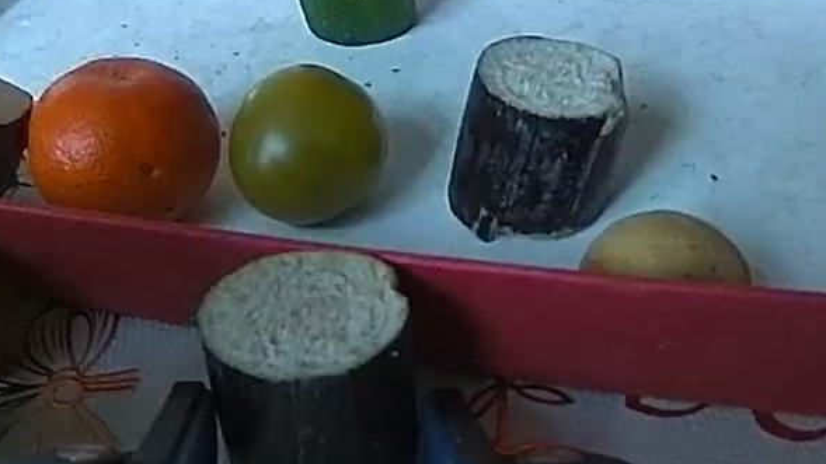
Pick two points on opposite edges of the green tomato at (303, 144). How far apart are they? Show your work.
Actual size ≈ 3.3 cm
Opposite edges: (233, 121), (380, 170)
Apparent size = √((380 − 233)² + (170 − 121)²) = 155 px
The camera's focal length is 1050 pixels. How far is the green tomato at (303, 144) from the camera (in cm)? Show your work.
Depth = focal length × actual size ÷ apparent size = 1050 × 3.3 ÷ 155 = 22.4 cm
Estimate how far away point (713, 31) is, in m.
0.277
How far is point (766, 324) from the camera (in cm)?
15.6
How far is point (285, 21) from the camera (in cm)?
31.5
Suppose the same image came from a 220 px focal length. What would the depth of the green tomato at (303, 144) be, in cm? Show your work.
Depth = focal length × actual size ÷ apparent size = 220 × 3.3 ÷ 155 = 4.7 cm
